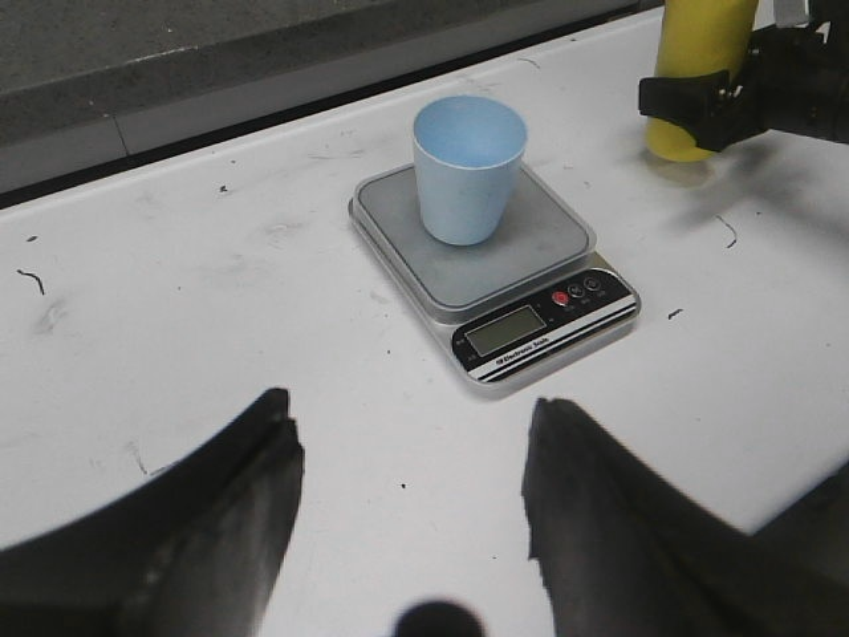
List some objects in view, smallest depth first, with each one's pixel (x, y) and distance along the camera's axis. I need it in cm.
1. silver digital kitchen scale: [515, 307]; 45.3 cm
2. light blue cup: [468, 150]; 46.2 cm

